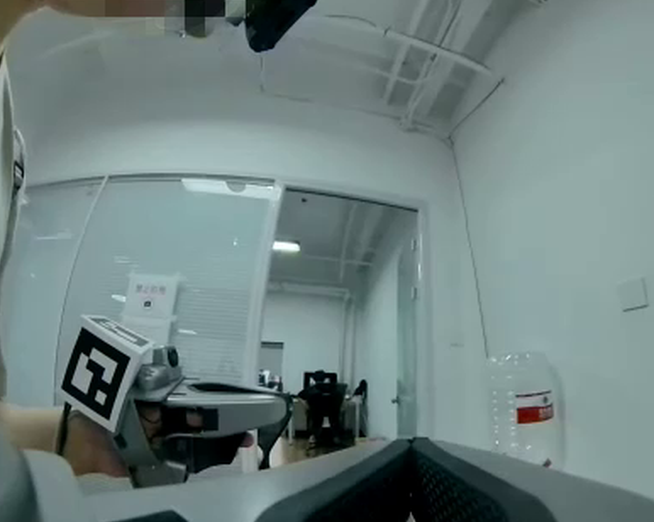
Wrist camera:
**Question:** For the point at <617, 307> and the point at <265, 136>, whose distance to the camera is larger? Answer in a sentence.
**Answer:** The farther one is the point at <265, 136>.

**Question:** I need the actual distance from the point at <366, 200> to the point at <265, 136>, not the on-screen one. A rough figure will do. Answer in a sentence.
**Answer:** That's roughly 87 centimetres.

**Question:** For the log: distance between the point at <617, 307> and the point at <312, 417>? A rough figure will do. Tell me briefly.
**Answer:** Estimated: 388 centimetres.

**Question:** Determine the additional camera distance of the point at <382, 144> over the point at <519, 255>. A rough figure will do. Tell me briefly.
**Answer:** 92 centimetres more distance.

